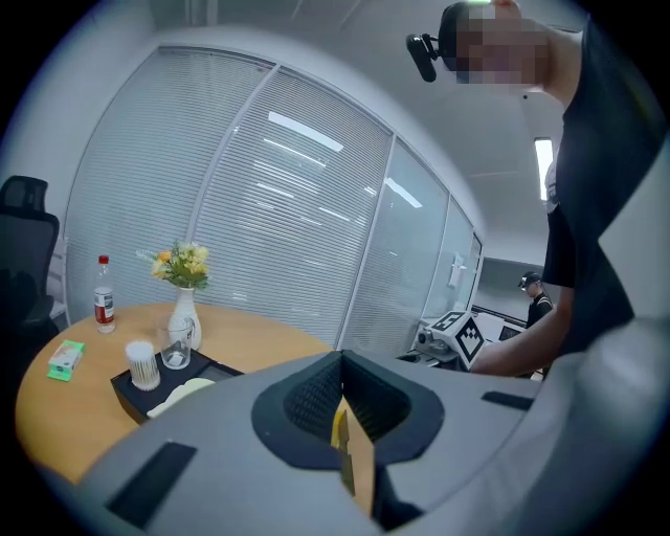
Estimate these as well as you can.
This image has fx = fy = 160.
**Estimate the true distance between point (233, 258) and point (208, 269).
(A) 15.6 centimetres
(B) 46.7 centimetres
(C) 26.9 centimetres**
A

**Estimate the true distance between point (252, 251) and point (437, 304).
(A) 215.3 centimetres
(B) 131.7 centimetres**
A

**Estimate the true distance between point (442, 246) and point (436, 193).
(A) 31.9 centimetres
(B) 63.2 centimetres
(C) 16.1 centimetres**
B

**Compute the depth of point (317, 224) in camera coordinates.
(A) 46.0 centimetres
(B) 202.7 centimetres
(C) 425.7 centimetres
(D) 96.5 centimetres**
D

**Roughly how much farther back than point (233, 258) is point (436, 193)?
(A) 72.3 centimetres
(B) 39.8 centimetres**
A

**How far into the scene is point (442, 246), counting from the camera?
(A) 98.4 centimetres
(B) 168.9 centimetres**
B

**Which is farther from the spot the photo was taken from, point (208, 269) or point (437, 304)?
(A) point (208, 269)
(B) point (437, 304)**
B

**Let me know the depth of point (252, 251).
(A) 46.4 centimetres
(B) 82.1 centimetres**
B

